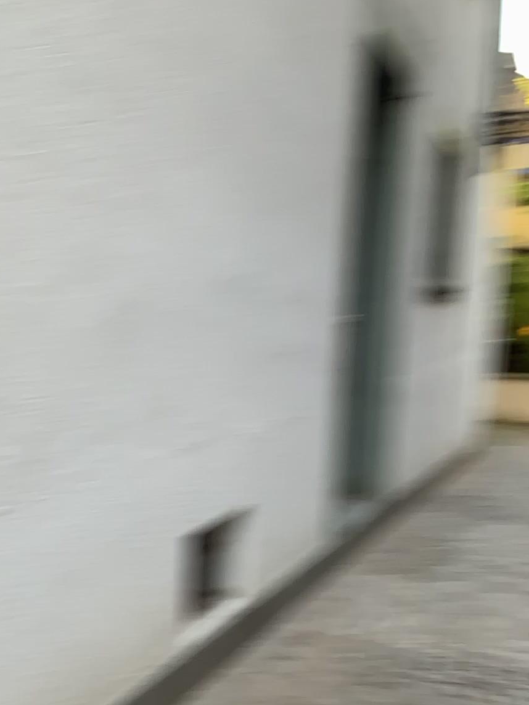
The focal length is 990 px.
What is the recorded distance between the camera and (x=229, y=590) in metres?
3.02

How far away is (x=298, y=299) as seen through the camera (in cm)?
337

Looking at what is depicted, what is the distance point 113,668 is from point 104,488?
466 mm

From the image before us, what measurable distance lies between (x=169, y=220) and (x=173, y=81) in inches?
13.1

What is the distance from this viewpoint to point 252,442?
10.1 feet

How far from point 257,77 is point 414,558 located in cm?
278

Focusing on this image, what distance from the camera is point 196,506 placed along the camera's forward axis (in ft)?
8.89

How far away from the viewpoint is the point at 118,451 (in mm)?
2294

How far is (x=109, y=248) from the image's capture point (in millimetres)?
2210

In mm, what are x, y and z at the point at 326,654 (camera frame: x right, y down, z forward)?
(244, 1193, 3858)

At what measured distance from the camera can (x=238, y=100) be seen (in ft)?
9.01

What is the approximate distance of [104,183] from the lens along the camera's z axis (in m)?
2.19

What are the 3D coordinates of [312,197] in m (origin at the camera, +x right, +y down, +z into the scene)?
(0.17, -0.53, 3.43)

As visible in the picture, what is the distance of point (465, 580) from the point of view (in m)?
4.63

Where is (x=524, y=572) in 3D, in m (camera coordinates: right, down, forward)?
(1.27, 1.07, 4.78)
